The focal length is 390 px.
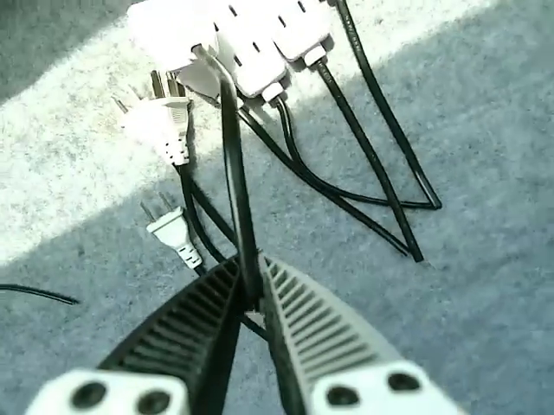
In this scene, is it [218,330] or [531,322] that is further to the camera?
[531,322]

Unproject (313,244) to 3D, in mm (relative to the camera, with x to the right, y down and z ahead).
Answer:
(23, 22, 244)

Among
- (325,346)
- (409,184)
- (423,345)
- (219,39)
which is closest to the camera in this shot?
(325,346)

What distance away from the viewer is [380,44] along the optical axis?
0.21 m

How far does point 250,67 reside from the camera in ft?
0.68

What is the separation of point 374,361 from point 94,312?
0.799ft

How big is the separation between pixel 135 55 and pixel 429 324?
243 mm

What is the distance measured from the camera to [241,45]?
20.6 cm

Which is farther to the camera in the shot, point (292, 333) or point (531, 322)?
point (531, 322)

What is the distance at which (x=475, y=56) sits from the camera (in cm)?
21.1

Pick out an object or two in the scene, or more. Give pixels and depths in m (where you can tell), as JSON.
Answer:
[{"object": "white plug", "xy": [203, 79], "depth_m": 0.218}, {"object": "black cord", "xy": [232, 156]}, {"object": "white power strip", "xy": [186, 26], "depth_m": 0.207}]

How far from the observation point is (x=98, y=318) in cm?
27.3

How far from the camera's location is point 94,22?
230 millimetres

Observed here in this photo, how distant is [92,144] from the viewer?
24.6cm

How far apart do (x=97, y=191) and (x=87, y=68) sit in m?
0.07

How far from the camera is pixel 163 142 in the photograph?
0.23 metres

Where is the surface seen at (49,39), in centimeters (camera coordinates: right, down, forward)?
(-13.6, -10.1, 23.5)

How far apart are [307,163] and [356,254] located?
0.210ft
